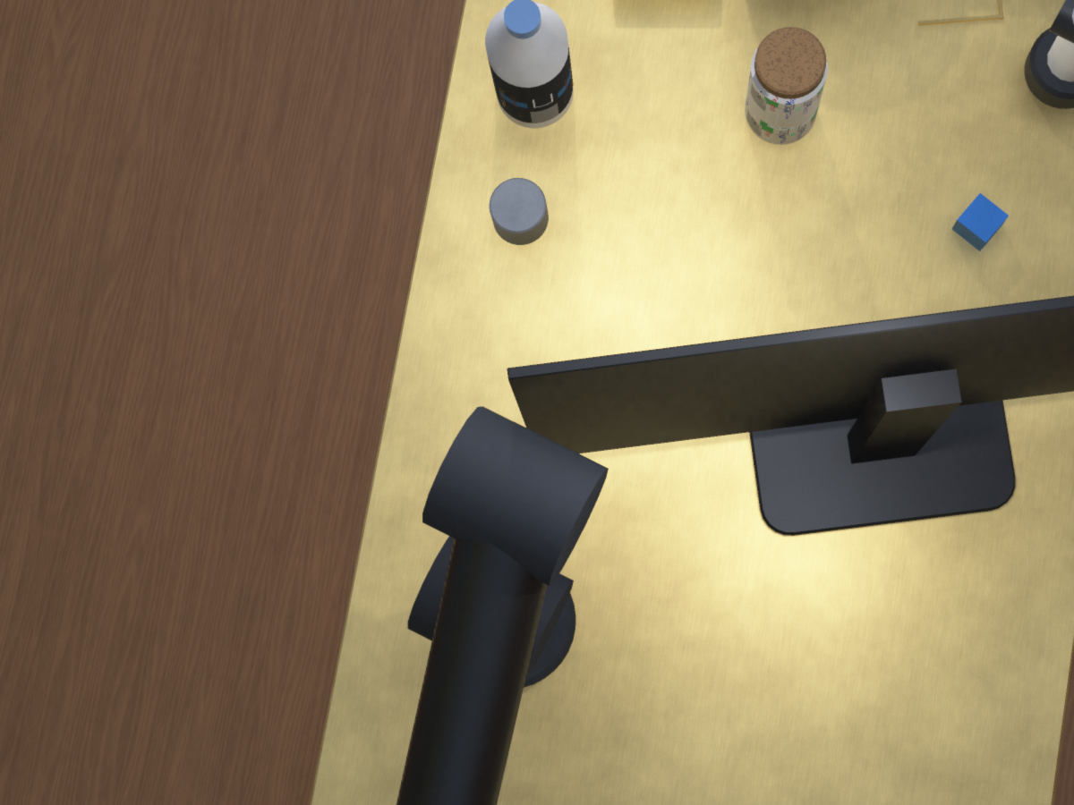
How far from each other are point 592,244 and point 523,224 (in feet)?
0.246

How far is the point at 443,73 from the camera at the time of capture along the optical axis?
109.73 inches

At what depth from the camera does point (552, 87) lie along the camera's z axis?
174.9cm

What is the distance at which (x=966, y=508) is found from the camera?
1752 mm

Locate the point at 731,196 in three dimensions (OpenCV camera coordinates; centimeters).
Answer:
(17.3, -18.4, 182.1)

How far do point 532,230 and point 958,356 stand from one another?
1.511ft

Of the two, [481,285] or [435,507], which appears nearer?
[435,507]

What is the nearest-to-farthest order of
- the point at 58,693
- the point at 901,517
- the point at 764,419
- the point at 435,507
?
the point at 435,507 < the point at 764,419 < the point at 901,517 < the point at 58,693

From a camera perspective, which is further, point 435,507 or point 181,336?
point 181,336

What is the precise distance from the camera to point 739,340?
1.340 metres

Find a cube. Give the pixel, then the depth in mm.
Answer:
(980, 222), 1772 mm

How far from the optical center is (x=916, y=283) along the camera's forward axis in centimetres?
179.8

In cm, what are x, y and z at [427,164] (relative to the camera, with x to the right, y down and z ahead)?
(-14.8, -32.3, 276.6)

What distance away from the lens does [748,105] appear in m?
1.786

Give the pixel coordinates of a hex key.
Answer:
(967,18)

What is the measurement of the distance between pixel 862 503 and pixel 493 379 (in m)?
0.338

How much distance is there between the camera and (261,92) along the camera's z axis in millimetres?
2797

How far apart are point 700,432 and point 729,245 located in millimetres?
225

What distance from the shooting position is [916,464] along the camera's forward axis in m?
1.761
